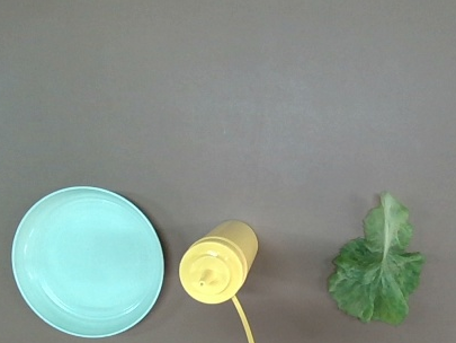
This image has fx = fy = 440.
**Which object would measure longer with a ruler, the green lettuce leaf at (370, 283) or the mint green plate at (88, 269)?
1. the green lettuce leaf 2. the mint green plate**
2

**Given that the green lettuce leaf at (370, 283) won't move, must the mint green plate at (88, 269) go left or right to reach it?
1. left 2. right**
2

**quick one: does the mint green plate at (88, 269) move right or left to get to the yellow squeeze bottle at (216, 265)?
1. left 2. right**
2

